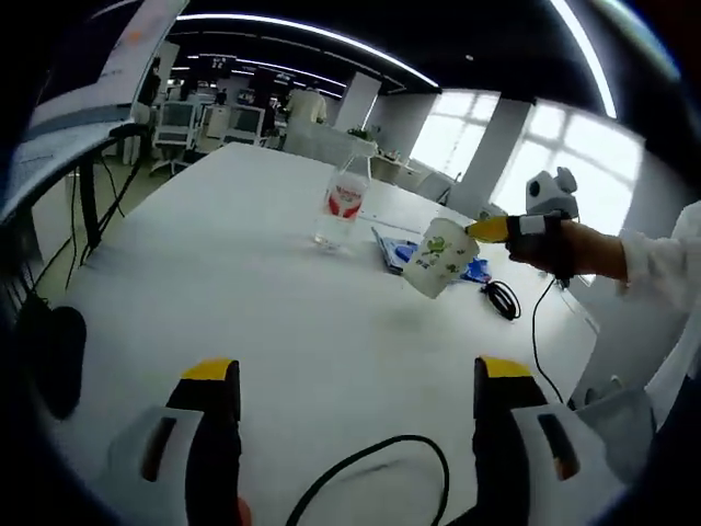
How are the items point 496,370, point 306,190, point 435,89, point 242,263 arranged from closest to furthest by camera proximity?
point 496,370, point 242,263, point 306,190, point 435,89

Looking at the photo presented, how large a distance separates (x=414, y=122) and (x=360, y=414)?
5561 mm

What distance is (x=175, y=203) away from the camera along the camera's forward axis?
29.9 centimetres

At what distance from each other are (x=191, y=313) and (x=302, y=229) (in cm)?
24.9

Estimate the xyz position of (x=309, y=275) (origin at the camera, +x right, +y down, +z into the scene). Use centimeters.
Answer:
(-6.2, 1.9, 29.4)

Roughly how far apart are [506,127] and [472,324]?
3349 millimetres

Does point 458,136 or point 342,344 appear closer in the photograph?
point 342,344

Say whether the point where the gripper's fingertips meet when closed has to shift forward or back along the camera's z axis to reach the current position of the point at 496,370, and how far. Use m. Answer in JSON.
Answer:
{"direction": "back", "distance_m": 0.041}

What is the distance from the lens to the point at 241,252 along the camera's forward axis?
0.275 m

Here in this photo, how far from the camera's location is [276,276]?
0.874 ft

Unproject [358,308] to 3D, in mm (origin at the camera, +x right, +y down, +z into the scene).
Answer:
(2, 58, 277)

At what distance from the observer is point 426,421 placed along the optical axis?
0.563 feet

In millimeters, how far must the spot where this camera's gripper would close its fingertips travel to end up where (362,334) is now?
122

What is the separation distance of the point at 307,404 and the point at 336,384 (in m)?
0.035

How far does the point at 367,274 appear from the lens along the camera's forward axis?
34.9cm

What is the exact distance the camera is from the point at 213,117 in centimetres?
253.0

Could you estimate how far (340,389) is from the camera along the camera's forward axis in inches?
6.97

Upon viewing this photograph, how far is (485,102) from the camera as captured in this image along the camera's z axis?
8.918 ft

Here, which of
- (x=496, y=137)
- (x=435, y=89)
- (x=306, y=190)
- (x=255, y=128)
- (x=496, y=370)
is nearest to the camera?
(x=496, y=370)

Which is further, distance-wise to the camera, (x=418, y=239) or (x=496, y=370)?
(x=418, y=239)

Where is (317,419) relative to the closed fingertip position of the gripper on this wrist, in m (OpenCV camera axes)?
(-0.028, 0.071, 0.022)

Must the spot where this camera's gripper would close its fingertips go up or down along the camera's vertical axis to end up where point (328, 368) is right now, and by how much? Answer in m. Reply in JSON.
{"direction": "down", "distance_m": 0.046}

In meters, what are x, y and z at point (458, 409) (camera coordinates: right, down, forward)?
(0.107, 0.157, 0.192)

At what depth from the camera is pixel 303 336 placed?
21.1 cm

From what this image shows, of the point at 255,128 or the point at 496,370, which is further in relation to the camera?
the point at 255,128

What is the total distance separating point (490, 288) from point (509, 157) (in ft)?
9.454

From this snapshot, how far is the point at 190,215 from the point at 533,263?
1.635ft
